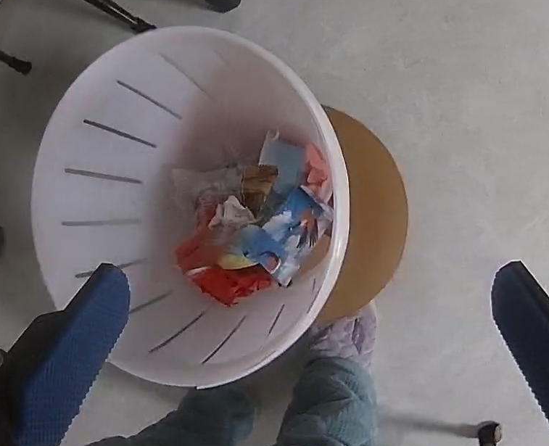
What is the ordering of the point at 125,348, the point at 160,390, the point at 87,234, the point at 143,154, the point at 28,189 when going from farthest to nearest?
1. the point at 28,189
2. the point at 160,390
3. the point at 143,154
4. the point at 87,234
5. the point at 125,348

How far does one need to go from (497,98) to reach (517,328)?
72.2cm

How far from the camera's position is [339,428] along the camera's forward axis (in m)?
0.547

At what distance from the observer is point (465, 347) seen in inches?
28.76

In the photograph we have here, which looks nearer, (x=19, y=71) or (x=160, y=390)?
(x=160, y=390)

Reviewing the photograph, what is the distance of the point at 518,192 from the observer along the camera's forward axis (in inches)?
27.18

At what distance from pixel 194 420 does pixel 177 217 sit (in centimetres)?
35.4

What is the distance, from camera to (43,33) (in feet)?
3.366

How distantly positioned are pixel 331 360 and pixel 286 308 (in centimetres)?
40.5

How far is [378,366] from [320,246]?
452 millimetres

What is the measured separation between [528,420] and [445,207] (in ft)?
1.491

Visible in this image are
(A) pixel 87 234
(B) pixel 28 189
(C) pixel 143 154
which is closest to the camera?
(A) pixel 87 234

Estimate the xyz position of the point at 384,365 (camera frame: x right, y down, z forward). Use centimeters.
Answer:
(19.4, 26.5, 77.5)

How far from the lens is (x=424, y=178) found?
2.429 ft

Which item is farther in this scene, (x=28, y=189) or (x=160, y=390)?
(x=28, y=189)

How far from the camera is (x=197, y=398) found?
0.727 meters

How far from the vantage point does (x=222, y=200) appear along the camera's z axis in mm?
432

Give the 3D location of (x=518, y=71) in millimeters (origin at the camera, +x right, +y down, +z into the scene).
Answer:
(435, -257, 676)

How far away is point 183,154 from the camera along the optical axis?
1.510ft

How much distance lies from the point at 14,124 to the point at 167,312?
962 mm

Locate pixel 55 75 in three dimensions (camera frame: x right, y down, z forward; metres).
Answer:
(-0.571, -0.352, 1.006)

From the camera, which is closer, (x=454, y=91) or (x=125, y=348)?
(x=125, y=348)

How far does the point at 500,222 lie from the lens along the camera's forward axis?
2.306 feet
